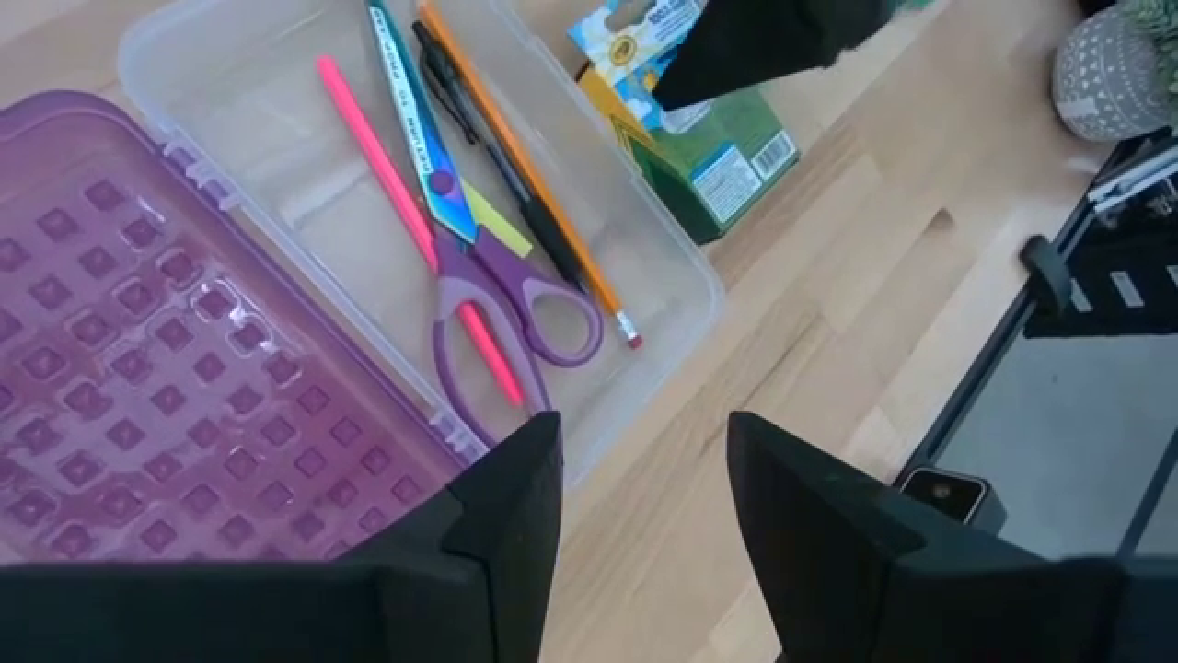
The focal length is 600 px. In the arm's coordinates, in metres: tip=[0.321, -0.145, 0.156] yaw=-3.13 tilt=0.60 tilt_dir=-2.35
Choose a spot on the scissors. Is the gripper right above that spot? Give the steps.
Scissors: at (461, 277)
Spot straight below the gripper: (461, 404)
Offset right in the image ≈ -0.002 m
Offset up in the image ≈ 0.051 m
Image right, in the arm's axes = (cos(yaw), sin(yaw)) = (cos(-3.13), sin(-3.13)) = (-1.000, -0.012)
Image up, in the arm's axes = (-sin(yaw), cos(yaw)) = (0.012, -1.000)
Move = offset right × image right + offset up × image up = -0.002 × (-1.000, -0.012) + 0.051 × (0.012, -1.000) = (0.003, -0.051) m
Goal = tip + move = (0.321, -0.145) + (0.003, -0.051) = (0.324, -0.196) m
Length of the move = √(0.003² + (-0.051)²) = 0.051 m
Lined up (within 0.02 m)? 0.051 ≥ 0.02, so no
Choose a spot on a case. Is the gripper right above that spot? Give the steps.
Case: at (277, 111)
Spot straight below the gripper: (461, 404)
Offset right in the image ≈ -0.071 m
Offset up in the image ≈ 0.117 m
Image right, in the arm's axes = (cos(yaw), sin(yaw)) = (cos(-3.13), sin(-3.13)) = (-1.000, -0.012)
Image up, in the arm's axes = (-sin(yaw), cos(yaw)) = (0.012, -1.000)
Move = offset right × image right + offset up × image up = -0.071 × (-1.000, -0.012) + 0.117 × (0.012, -1.000) = (0.072, -0.116) m
Goal = tip + move = (0.321, -0.145) + (0.072, -0.116) = (0.393, -0.261) m
Length of the move = √(0.072² + (-0.116)²) = 0.137 m
Lined up (within 0.02 m)? 0.137 ≥ 0.02, so no
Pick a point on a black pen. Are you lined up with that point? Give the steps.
Black pen: at (461, 113)
Spot straight below the gripper: (461, 404)
Offset right in the image ≈ 0.000 m
Offset up in the image ≈ 0.125 m
Image right, in the arm's axes = (cos(yaw), sin(yaw)) = (cos(-3.13), sin(-3.13)) = (-1.000, -0.012)
Image up, in the arm's axes = (-sin(yaw), cos(yaw)) = (0.012, -1.000)
Move = offset right × image right + offset up × image up = 0.000 × (-1.000, -0.012) + 0.125 × (0.012, -1.000) = (0.002, -0.125) m
Goal = tip + move = (0.321, -0.145) + (0.002, -0.125) = (0.323, -0.270) m
Length of the move = √(0.002² + (-0.125)²) = 0.125 m
Lined up (within 0.02 m)? 0.125 ≥ 0.02, so no
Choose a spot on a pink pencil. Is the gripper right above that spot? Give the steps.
Pink pencil: at (398, 194)
Spot straight below the gripper: (461, 404)
Offset right in the image ≈ -0.025 m
Offset up in the image ≈ 0.085 m
Image right, in the arm's axes = (cos(yaw), sin(yaw)) = (cos(-3.13), sin(-3.13)) = (-1.000, -0.012)
Image up, in the arm's axes = (-sin(yaw), cos(yaw)) = (0.012, -1.000)
Move = offset right × image right + offset up × image up = -0.025 × (-1.000, -0.012) + 0.085 × (0.012, -1.000) = (0.026, -0.085) m
Goal = tip + move = (0.321, -0.145) + (0.026, -0.085) = (0.347, -0.230) m
Length of the move = √(0.026² + (-0.085)²) = 0.089 m
Lined up (within 0.02 m)? 0.089 ≥ 0.02, so no
